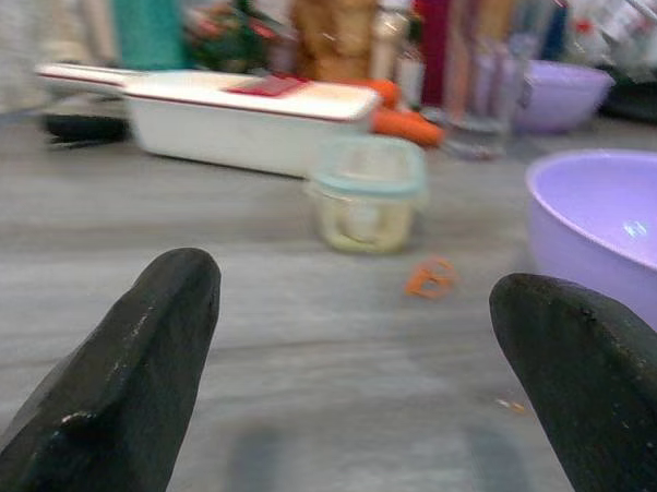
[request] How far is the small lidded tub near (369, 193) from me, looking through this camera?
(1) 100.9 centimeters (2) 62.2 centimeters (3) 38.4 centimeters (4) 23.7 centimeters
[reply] 4
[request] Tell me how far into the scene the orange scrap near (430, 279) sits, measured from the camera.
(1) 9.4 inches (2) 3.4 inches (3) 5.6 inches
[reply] 1
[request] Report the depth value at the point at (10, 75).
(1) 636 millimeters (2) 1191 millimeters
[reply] 1
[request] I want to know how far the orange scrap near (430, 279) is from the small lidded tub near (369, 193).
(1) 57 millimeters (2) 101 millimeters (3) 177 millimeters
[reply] 1
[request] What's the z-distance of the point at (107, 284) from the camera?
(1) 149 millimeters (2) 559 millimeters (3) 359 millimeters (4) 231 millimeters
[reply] 4
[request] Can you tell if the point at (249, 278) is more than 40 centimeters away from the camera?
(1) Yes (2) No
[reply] 2
